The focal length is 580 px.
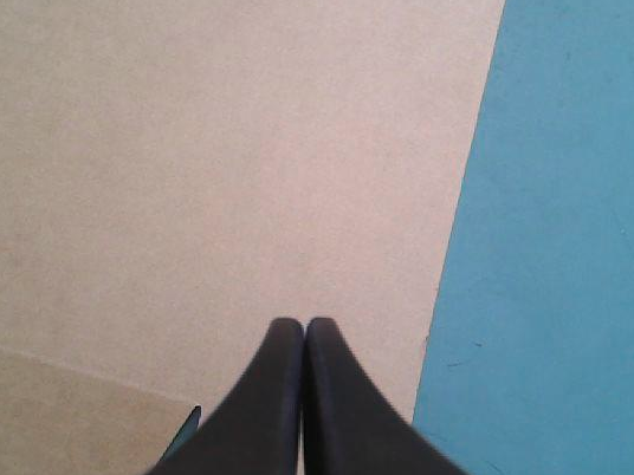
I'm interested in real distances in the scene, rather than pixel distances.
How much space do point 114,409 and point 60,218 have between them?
0.099 m

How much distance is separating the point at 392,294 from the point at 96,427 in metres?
0.157

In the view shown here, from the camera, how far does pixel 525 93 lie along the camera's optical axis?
337mm

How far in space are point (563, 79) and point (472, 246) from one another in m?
0.116

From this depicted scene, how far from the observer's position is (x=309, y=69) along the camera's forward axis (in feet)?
1.071

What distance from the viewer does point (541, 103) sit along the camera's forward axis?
33.7 centimetres

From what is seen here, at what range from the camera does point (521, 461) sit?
0.298m

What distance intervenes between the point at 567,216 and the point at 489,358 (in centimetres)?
9.0

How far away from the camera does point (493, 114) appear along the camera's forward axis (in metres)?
0.333

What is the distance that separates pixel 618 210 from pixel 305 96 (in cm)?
18.3

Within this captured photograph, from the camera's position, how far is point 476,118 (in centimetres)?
33.1

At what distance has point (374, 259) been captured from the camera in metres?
0.309

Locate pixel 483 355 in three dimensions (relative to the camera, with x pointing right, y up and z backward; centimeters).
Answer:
(8.4, -6.0, -30.6)

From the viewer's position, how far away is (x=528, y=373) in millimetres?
306

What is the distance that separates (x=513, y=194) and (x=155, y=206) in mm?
193

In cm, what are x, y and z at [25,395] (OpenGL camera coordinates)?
(-13.7, -7.4, -27.8)

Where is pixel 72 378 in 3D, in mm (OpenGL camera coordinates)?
(-117, -67, -281)

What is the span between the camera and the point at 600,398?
308 mm
